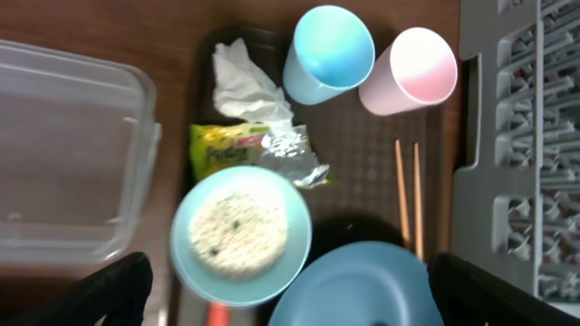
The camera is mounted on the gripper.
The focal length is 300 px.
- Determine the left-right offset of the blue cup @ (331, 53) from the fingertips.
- 4.1 centimetres right
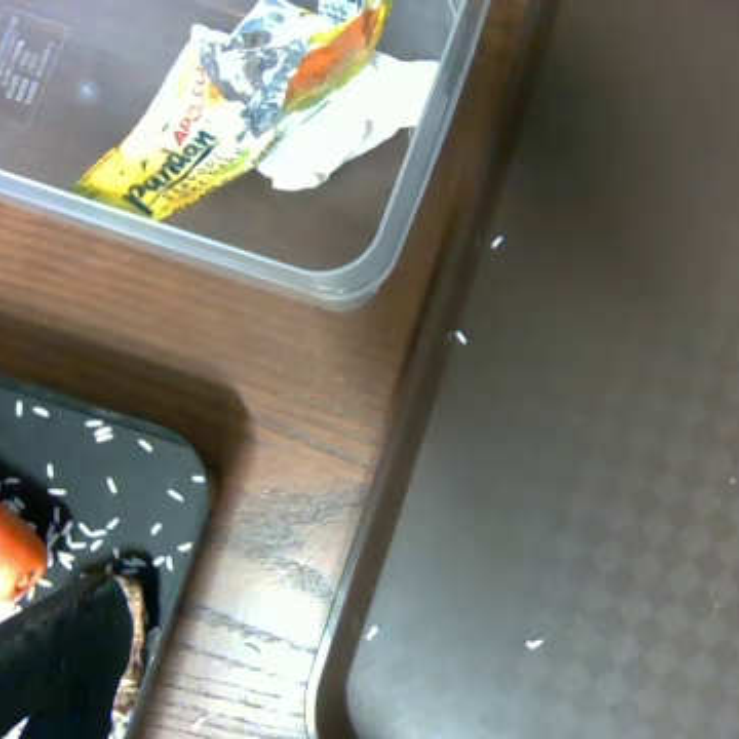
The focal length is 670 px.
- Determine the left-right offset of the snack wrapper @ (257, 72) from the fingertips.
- 7.2 centimetres left
